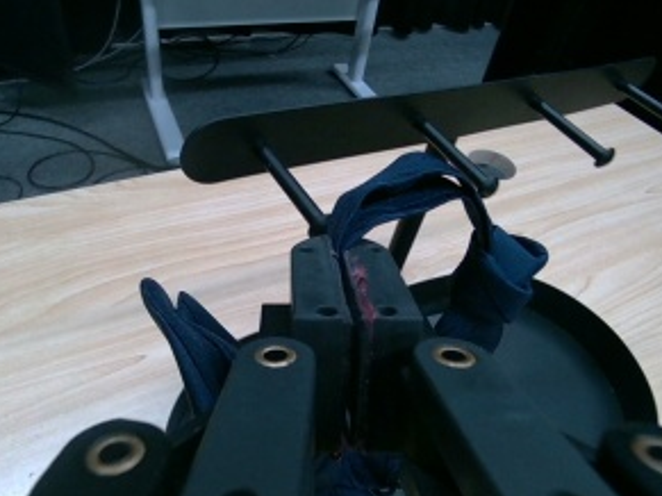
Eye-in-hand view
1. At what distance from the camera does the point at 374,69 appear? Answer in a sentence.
I'd estimate 199.0 cm.
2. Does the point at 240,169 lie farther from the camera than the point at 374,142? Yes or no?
No.
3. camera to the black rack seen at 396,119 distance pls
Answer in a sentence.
It's roughly 18.1 cm from the lens.
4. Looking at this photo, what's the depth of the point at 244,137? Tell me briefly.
Maybe 15.0 cm.
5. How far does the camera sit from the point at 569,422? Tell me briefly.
Around 32.4 cm.
